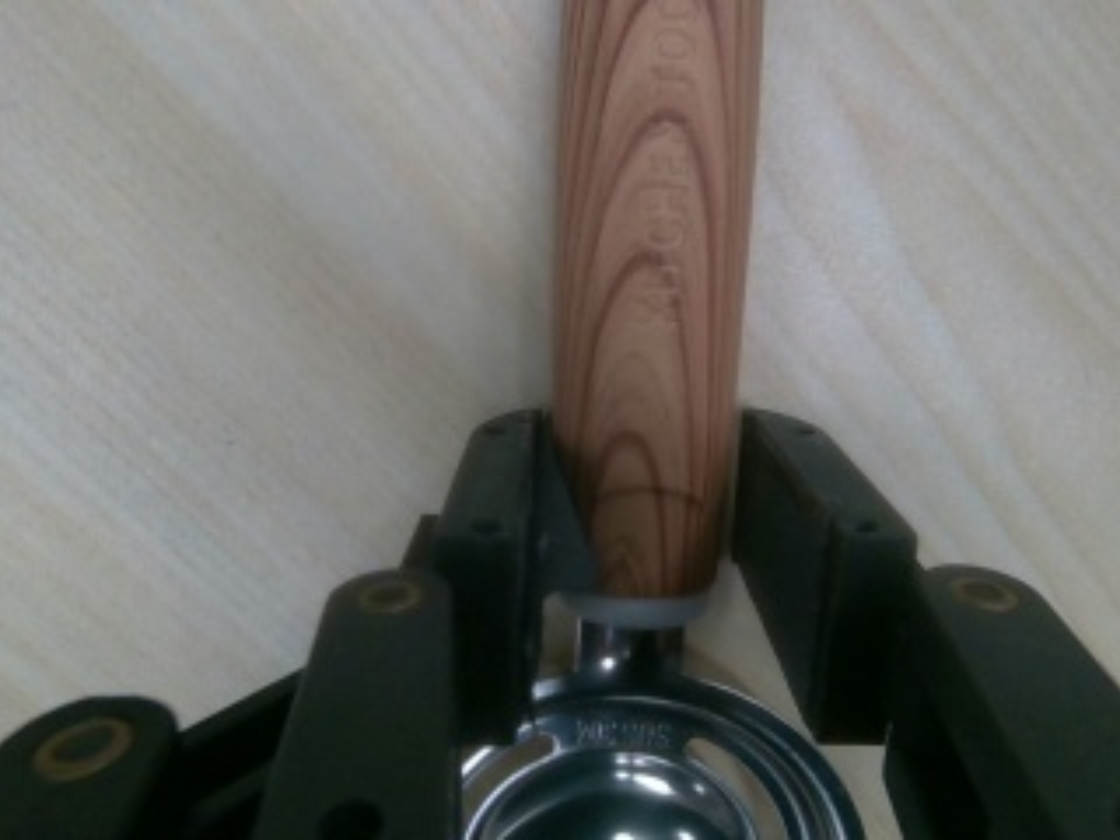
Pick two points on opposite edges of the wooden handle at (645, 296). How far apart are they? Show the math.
Physical span ≈ 2.1 cm
Edge pixels: (556, 293), (741, 301)
Span in the image = sqrt((741 - 556)^2 + (301 - 293)^2) = 185 px
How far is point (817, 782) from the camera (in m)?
0.09
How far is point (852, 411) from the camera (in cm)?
11.6
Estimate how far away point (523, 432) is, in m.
0.09
